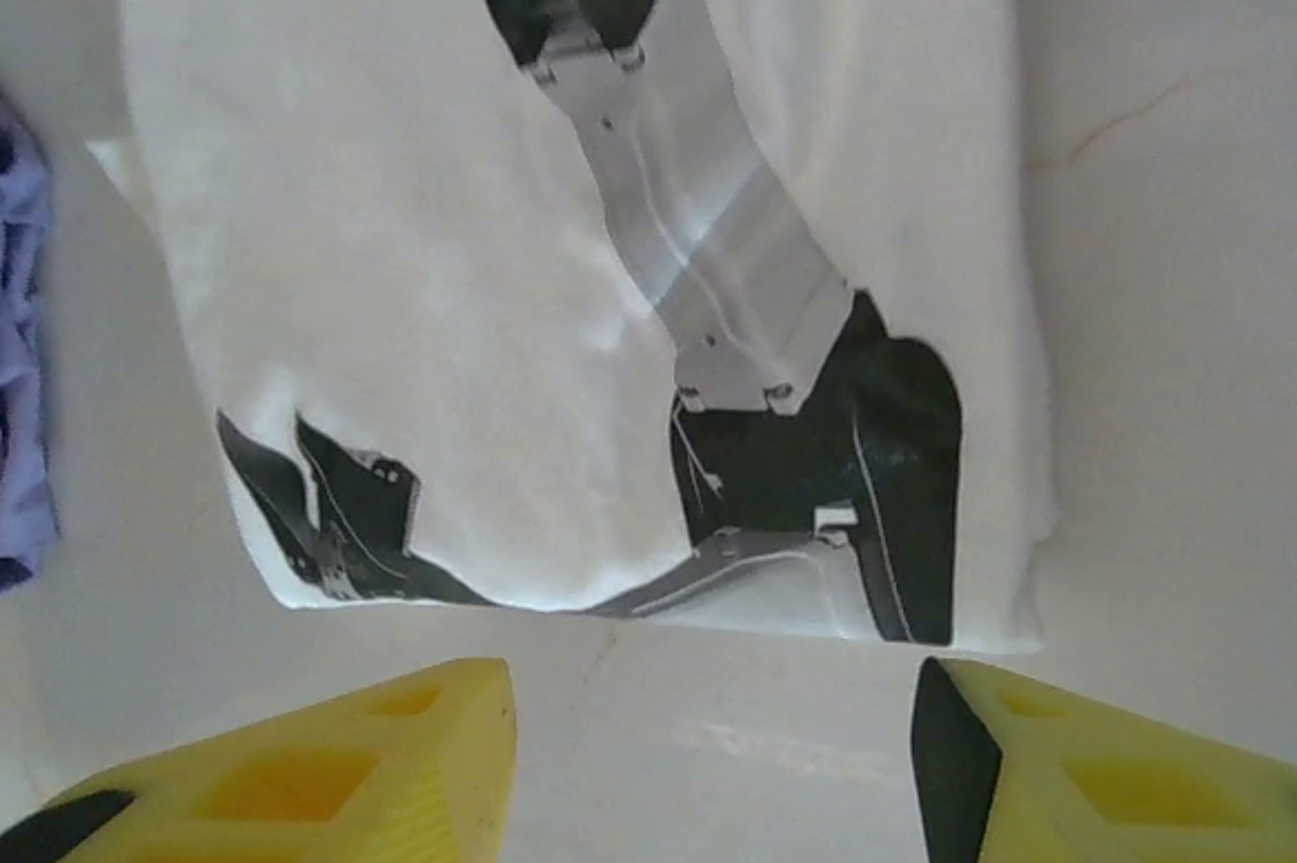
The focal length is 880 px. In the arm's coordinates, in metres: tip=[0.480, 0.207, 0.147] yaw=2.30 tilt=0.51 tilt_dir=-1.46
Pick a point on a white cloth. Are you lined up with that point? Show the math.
White cloth: pixel (377, 216)
Spot straight below the gripper: (908, 482)
Gap right in the image ≈ -0.144 m
Gap up in the image ≈ 0.054 m
Image right, in the arm's axes = (cos(yaw), sin(yaw)) = (cos(2.30), sin(2.30)) = (-0.666, 0.746)
Image up, in the arm's axes = (-sin(yaw), cos(yaw)) = (-0.746, -0.666)
Move = gap right × image right + gap up × image up = -0.144 × (-0.666, 0.746) + 0.054 × (-0.746, -0.666) = (0.056, -0.143) m
Goal = tip + move = (0.480, 0.207) + (0.056, -0.143) = (0.536, 0.064) m
Length of the move = √(0.056² + (-0.143)²) = 0.154 m
Lined up (within 0.02 m)? 0.154 ≥ 0.02, so no
